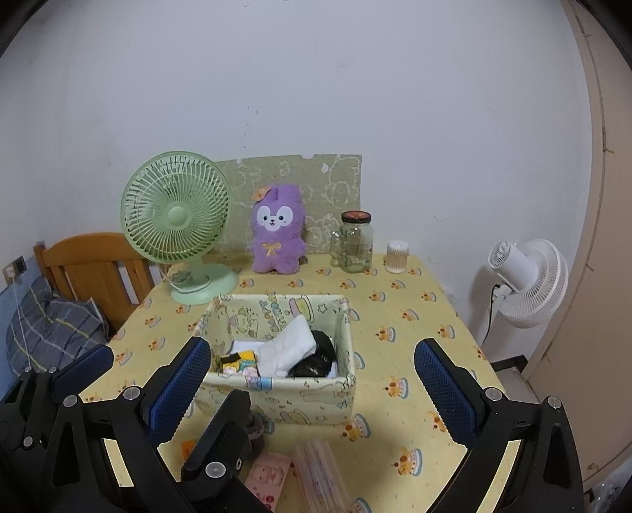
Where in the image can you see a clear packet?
(322, 475)

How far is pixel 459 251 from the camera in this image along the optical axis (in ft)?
2.384

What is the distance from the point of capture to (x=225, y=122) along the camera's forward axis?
570 mm

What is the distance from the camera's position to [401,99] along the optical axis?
21.61 inches

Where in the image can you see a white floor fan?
[530,283]

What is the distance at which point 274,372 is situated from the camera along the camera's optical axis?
29.2cm

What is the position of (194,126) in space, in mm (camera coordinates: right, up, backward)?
(-330, 363, -567)

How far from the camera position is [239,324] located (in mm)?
374

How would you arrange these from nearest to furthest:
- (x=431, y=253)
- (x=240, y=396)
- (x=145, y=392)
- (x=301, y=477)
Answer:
1. (x=145, y=392)
2. (x=240, y=396)
3. (x=301, y=477)
4. (x=431, y=253)

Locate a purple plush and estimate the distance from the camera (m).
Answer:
[276,230], 0.594 m

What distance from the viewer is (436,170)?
62.7 centimetres

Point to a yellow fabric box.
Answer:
[281, 399]

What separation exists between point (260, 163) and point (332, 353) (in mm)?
509

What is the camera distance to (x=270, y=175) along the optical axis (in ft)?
2.092

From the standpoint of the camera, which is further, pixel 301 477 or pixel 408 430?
pixel 408 430

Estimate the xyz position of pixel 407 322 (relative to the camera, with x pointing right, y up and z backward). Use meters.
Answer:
(0.171, -0.122, -0.437)

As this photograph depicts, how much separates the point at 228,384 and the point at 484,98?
2.995 ft

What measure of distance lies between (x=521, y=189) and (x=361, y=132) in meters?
0.598

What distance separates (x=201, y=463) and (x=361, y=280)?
0.549 metres

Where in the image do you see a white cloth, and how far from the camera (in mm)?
(292, 344), 310 mm

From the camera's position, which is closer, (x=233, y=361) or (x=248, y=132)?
(x=233, y=361)

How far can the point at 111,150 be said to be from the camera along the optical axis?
561 millimetres
